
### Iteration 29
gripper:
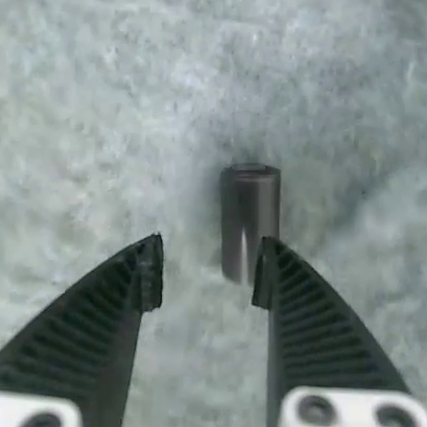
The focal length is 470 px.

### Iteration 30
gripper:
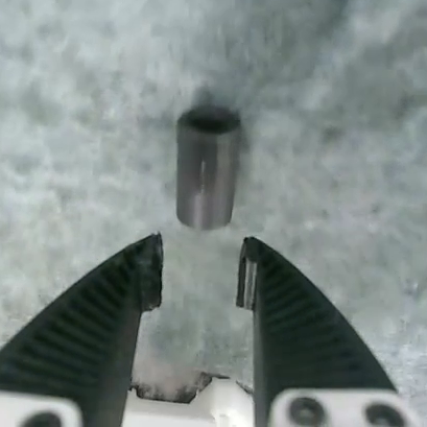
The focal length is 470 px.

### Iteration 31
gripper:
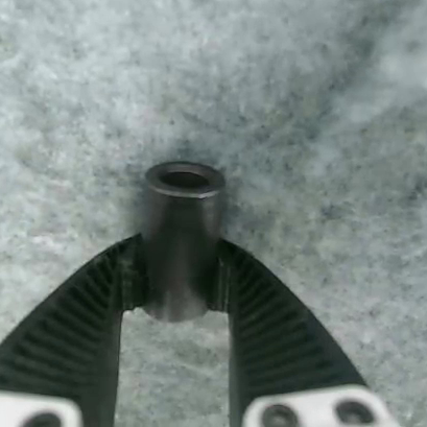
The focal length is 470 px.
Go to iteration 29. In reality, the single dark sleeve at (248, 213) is 1.8 cm wide.
